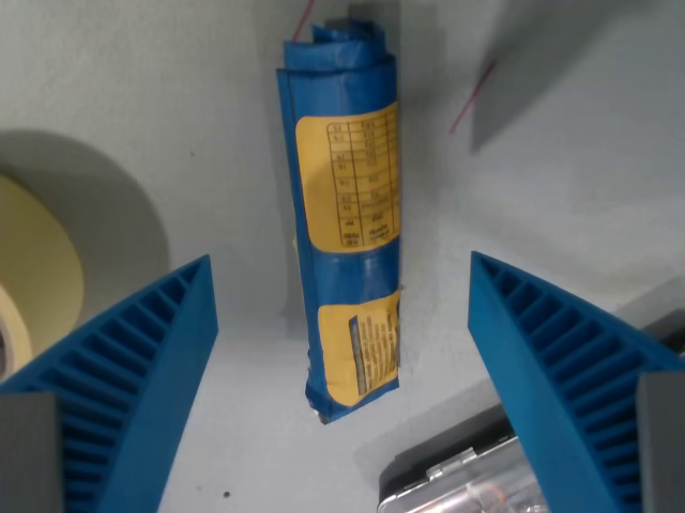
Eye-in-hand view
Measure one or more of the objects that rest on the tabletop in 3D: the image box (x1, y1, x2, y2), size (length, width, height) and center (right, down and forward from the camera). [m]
1. blue rolled wrapper: [277, 20, 400, 422], [0.149, 0.038, 0.030], [0.001, -0.007, 0.242] m

